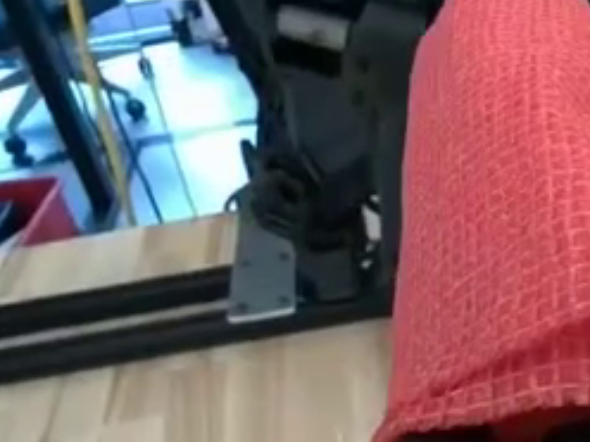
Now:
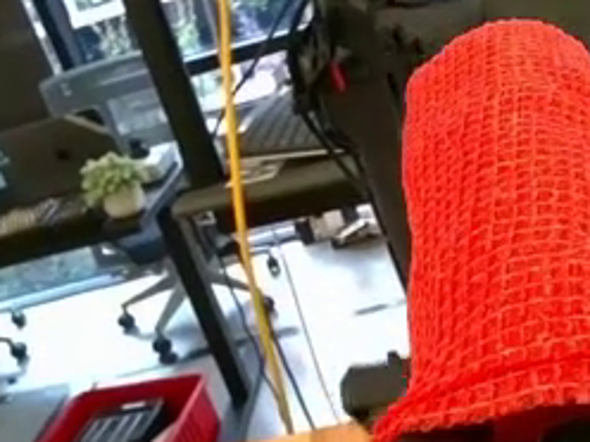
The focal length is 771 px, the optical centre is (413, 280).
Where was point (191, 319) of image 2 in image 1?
[47, 118]
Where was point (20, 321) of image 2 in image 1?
out of view
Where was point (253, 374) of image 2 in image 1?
[116, 181]
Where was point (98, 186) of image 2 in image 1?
out of view
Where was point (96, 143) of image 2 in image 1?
out of view
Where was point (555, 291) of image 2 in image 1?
moved
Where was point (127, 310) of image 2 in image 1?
out of view
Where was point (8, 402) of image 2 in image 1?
out of view
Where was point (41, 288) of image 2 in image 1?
out of view
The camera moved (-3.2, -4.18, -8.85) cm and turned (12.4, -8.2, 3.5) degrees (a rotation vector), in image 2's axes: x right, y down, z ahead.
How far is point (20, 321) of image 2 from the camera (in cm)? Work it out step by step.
In image 1: out of view, so can't triangulate
Depth ≈ 329.9 cm
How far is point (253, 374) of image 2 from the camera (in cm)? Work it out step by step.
In image 1: (116, 181)
Lens distortion: small
Without the rotation = (116, 181) rotated by (-12.4, 8.2, -3.5) degrees = (237, 364)
Shift in x = 237 - 253 = -16 px
Pixels from centre = 237 - 413 = -176 px
Depth = (focal length · move right - pixels from centre · move ahead) / shift = (771 · (-3.2) - (-176) · (-8.85)) / (-16) = (-2467.2 - 1557.6) / (-16) = -4024.8 / (-16) = 251.6 cm
